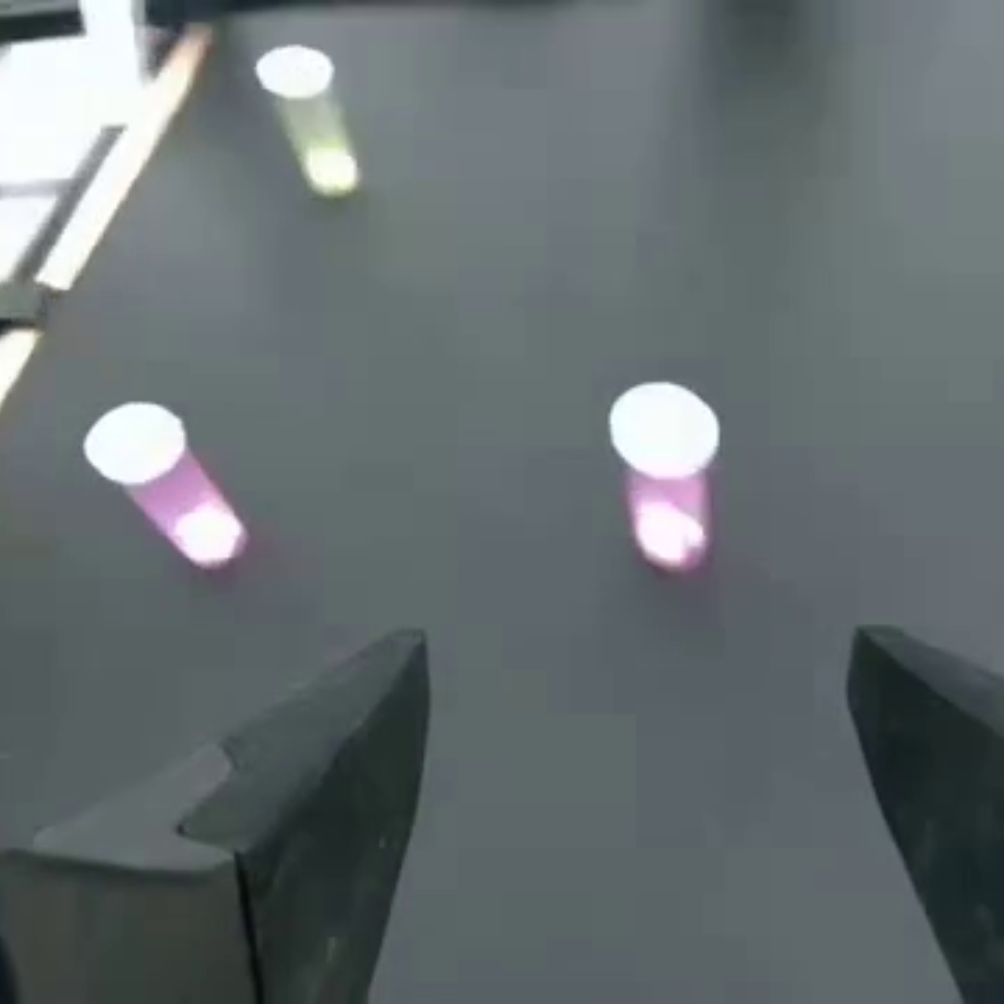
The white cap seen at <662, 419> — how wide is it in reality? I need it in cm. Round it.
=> I'd say 3 cm.
